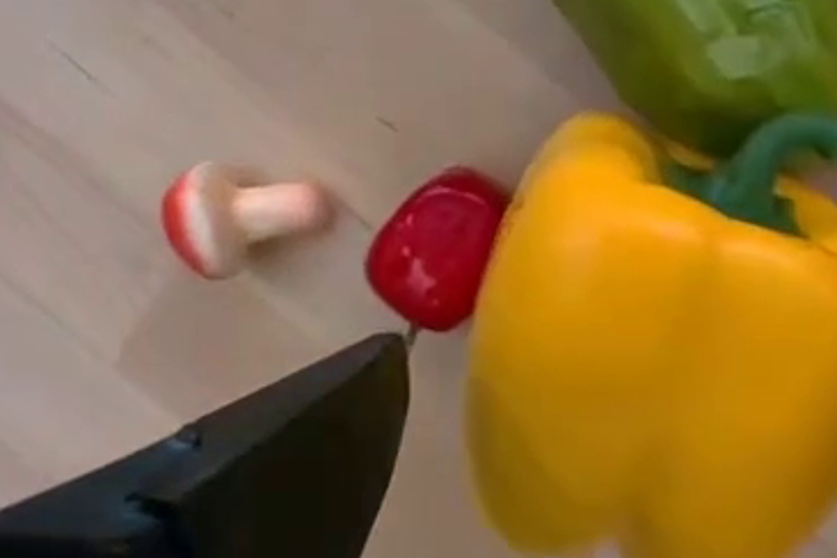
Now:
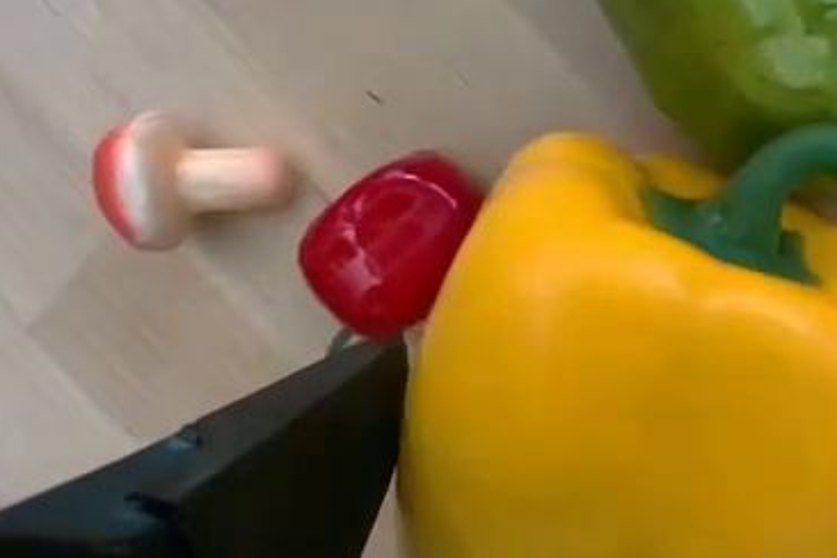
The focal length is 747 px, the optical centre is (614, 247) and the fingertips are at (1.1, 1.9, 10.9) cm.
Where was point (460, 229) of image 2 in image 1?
[494, 225]
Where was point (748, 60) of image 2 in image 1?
[696, 60]
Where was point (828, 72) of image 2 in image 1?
[761, 63]
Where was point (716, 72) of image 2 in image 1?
[673, 72]
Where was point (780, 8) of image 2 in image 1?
[715, 16]
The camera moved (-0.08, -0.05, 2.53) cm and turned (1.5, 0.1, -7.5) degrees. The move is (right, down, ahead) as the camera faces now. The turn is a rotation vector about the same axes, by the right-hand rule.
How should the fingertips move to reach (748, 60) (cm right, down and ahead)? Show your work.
Match in image 1: (696, 60)
Lens distortion: small
With the camera's turn undone = (696, 60) rotated by (-1.5, -0.1, 7.5) degrees = (716, 93)
Parallax in y = 93 - 60 = 33 px
Pixels from centre = 93 - 247 = -154 px
Depth = (focal length · move down - pixels from centre · move ahead) / parallax = (747 · (-0.05) - (-154) · 2.53) / 33 = (-37.35 - (-389.62)) / 33 = 352.27 / 33 = 10.7 cm
Right of the camera = (x - centre x) · depth / focal length = (748 - 614) · 10.7 / 747 = 1.9 cm
Down from the camera = (y - centre y) · depth / focal length = (60 - 247) · 10.7 / 747 = -2.7 cm
From the fingertips = (right, down, depth) - fingertips = (1.9, -2.7, 10.7) - (1.1, 1.9, 10.9) = (0.8, -4.6, -0.2) cm
Would the fingertips close on that exact spot? no
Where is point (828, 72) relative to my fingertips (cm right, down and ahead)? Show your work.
Match in image 1: (761, 63)
Lens distortion: small
With the camera's turn undone = (761, 63) rotated by (-1.5, -0.1, 7.5) degrees = (780, 104)
Parallax in x = 780 - 828 = -48 px
Pixels from centre = 780 - 614 = 166 px
Depth = (focal length · move right - pixels from centre · move ahead) / parallax = (747 · (-0.08) - 166 · 2.53) / (-48) = (-59.76 - 419.98) / (-48) = -479.74 / (-48) = 10.0 cm
Right of the camera = (x - centre x) · depth / focal length = (828 - 614) · 10.0 / 747 = 2.9 cm
Down from the camera = (y - centre y) · depth / focal length = (72 - 247) · 10.0 / 747 = -2.3 cm
From the fingertips = (right, down, depth) - fingertips = (2.9, -2.3, 10.0) - (1.1, 1.9, 10.9) = (1.8, -4.2, -0.9) cm
Would the fingertips close on that exact spot? no
